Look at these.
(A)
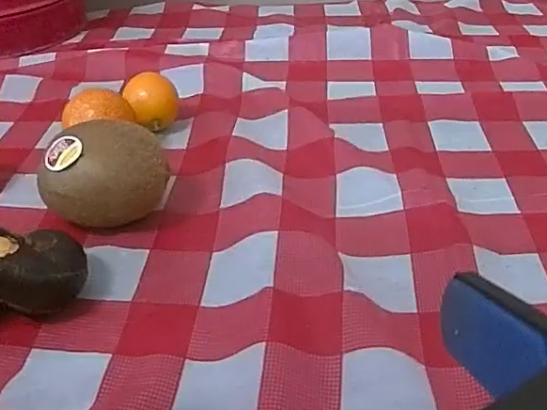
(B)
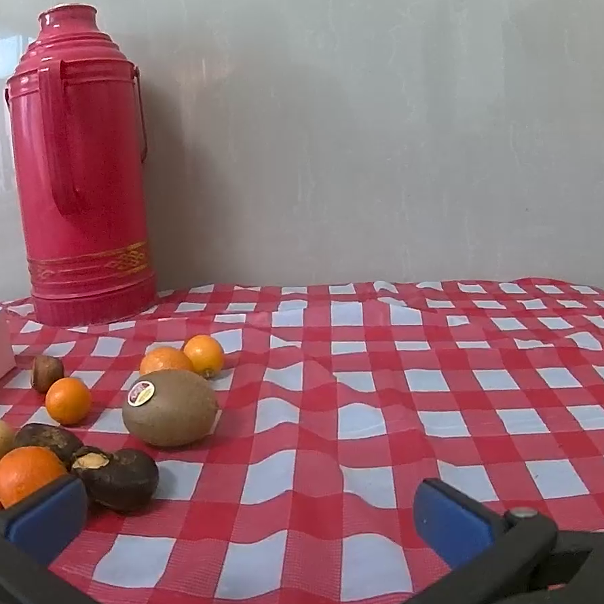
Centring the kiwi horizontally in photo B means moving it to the right.
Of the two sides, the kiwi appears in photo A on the left.
